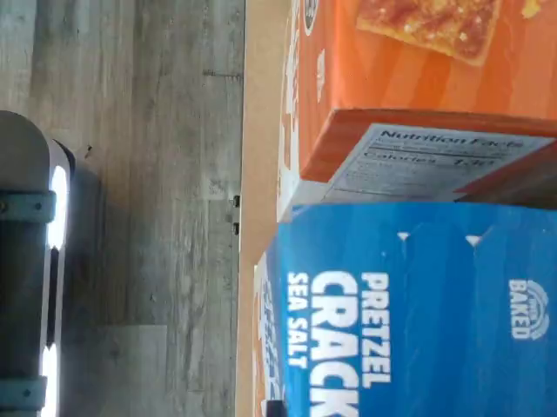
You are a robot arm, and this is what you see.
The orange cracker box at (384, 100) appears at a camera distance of 12.7 centimeters.
